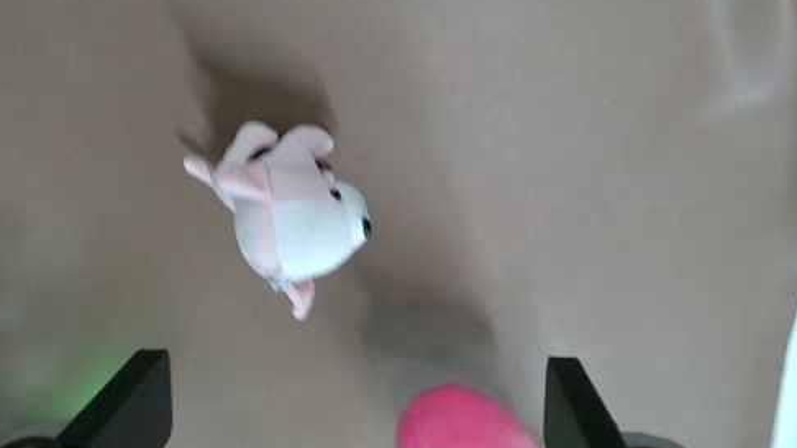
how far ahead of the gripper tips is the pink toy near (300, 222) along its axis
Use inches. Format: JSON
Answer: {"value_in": 16.2}
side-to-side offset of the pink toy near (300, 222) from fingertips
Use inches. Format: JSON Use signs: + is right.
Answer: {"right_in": -3.1}
